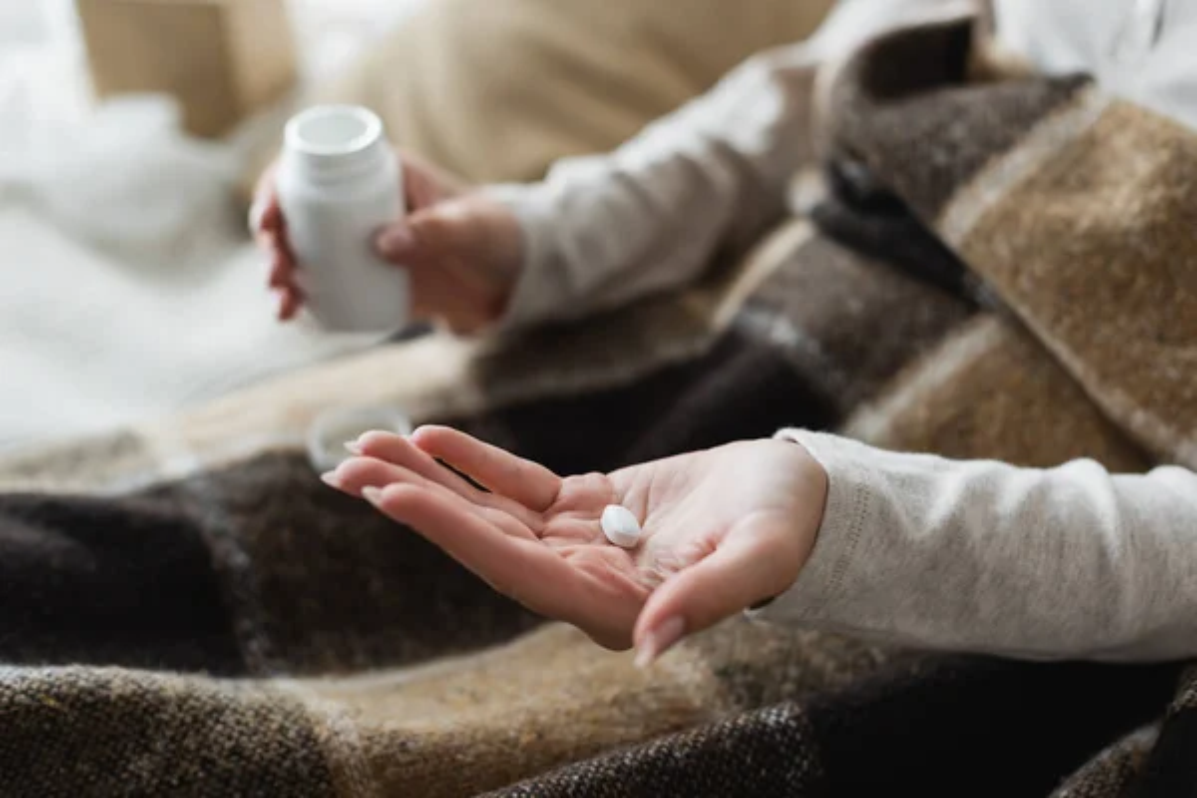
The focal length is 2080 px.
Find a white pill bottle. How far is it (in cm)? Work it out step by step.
Pixel: (344, 218)
Edge pixels: (326, 106), (360, 332)
Size in pixels = sqrt((360 - 326)^2 + (332 - 106)^2) = 229 px
True size: about 9.8 cm
Distance = focal length * true size / size in pixels = 2080 * 9.8 / 229 = 89.0 cm
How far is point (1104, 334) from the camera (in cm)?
86.1
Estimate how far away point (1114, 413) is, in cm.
86.4
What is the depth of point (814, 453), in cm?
72.7
